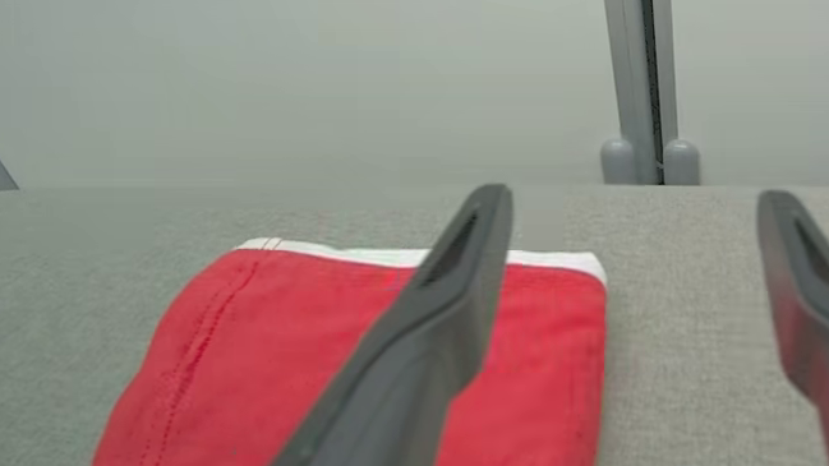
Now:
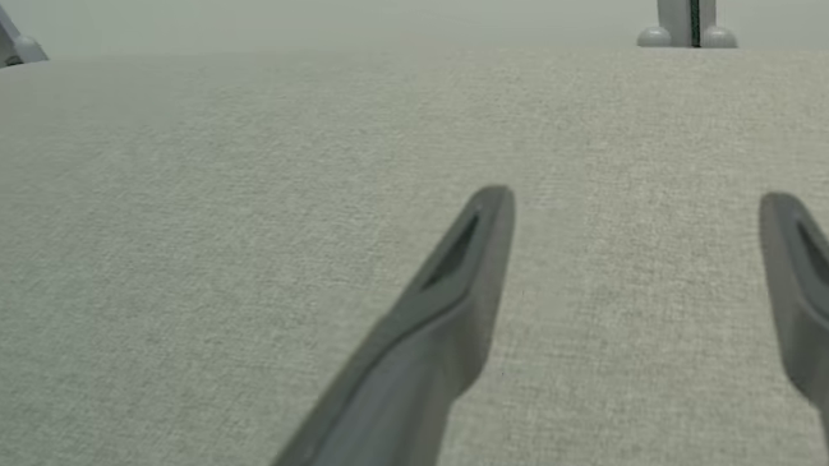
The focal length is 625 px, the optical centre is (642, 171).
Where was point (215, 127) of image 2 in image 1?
[143, 294]
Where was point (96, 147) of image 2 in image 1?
[18, 316]
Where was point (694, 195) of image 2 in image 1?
[629, 391]
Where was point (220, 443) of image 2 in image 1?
out of view
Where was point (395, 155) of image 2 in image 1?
hidden
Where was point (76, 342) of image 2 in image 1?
out of view
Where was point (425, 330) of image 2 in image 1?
on the gripper
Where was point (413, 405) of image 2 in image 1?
on the gripper
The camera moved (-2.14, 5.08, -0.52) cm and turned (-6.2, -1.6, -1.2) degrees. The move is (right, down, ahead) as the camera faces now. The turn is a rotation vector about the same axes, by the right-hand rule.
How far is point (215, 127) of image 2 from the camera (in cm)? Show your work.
Match in image 1: (143, 294)
Lens distortion: too large to triangulate
Estimated depth ≈ 35.2 cm
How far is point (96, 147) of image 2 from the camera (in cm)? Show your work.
Match in image 1: (18, 316)
Lens distortion: too large to triangulate
Estimated depth ≈ 34.6 cm
